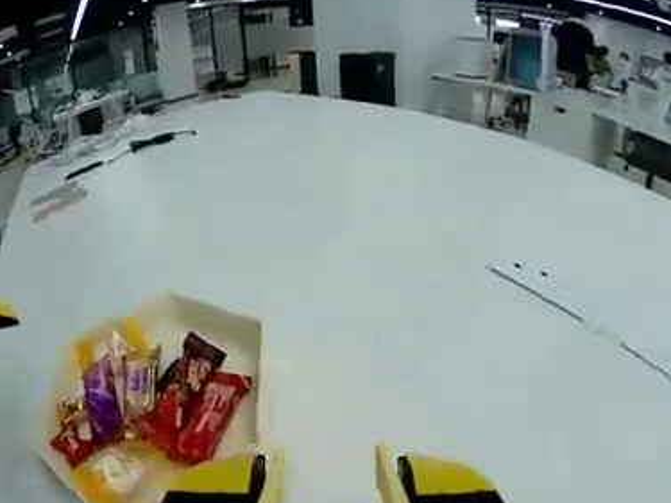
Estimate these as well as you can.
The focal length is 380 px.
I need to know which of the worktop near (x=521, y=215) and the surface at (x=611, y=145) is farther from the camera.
The surface at (x=611, y=145)

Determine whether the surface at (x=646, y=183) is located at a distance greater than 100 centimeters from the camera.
Yes

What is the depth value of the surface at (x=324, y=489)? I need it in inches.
Approximately 8.3 inches

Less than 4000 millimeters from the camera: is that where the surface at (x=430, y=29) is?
Yes

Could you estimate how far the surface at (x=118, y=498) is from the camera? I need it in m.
Approximately 0.177 meters

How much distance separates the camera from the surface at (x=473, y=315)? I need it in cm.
Approximately 34.4 centimeters

